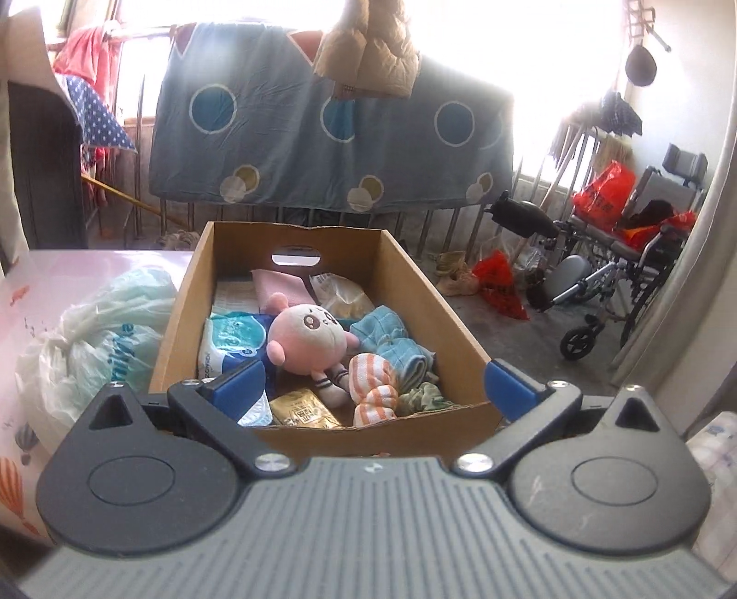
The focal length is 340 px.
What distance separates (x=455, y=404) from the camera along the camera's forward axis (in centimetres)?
34.3

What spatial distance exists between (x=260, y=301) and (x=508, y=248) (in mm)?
1586

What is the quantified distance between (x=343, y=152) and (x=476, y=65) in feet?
2.699

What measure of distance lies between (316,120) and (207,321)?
4.028 ft

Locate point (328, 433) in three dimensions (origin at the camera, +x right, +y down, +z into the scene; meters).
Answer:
(-0.033, 0.104, 0.218)

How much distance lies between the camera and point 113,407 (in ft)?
0.221

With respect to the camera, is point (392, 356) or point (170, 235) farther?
point (170, 235)

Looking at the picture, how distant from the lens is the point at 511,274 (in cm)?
150.4

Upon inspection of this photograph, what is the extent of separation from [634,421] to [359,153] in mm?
1538

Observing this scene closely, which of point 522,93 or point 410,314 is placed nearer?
point 410,314

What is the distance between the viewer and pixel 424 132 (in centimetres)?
147.0

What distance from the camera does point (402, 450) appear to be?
0.828 ft

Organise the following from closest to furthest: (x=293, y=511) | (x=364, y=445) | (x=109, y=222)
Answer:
(x=293, y=511) < (x=364, y=445) < (x=109, y=222)

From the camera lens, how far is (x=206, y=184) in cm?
137.7

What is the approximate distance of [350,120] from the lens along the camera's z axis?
138.6 cm

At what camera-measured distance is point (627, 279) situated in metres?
1.141

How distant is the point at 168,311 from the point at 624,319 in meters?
1.651

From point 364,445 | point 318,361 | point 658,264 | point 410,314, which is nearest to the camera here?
point 364,445

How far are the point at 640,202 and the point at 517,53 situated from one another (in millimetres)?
1025

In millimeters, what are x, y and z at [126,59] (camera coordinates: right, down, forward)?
(-1158, -1036, 1017)

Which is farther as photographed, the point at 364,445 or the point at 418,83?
the point at 418,83

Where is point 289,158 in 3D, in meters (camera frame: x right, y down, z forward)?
(-0.382, -0.548, 1.418)

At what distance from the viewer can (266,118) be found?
4.282 feet
